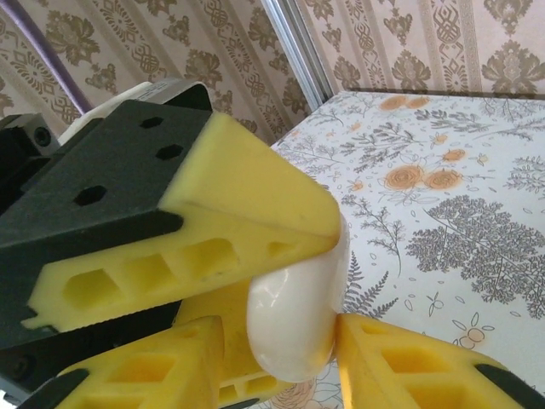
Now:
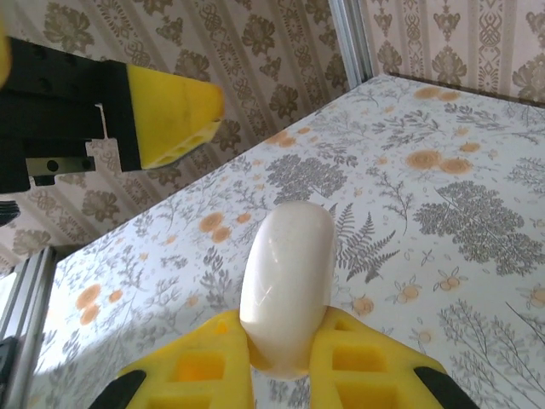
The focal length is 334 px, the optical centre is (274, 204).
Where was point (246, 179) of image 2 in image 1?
hidden
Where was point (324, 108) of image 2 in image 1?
[286, 136]
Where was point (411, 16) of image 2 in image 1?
[360, 26]
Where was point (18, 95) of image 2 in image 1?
moved
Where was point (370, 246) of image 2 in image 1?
[360, 297]
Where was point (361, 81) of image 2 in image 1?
[322, 102]
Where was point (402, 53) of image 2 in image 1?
[358, 66]
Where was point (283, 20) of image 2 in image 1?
[227, 50]
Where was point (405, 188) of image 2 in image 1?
[390, 215]
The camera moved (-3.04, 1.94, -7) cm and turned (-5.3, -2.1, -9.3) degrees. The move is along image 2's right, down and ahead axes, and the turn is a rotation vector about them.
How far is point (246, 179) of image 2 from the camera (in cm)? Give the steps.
In image 1: hidden, so can't triangulate
Estimated depth ≈ 55.0 cm
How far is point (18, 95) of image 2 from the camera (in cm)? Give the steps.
In image 1: it moved, so can't triangulate
Estimated depth ≈ 14.7 cm
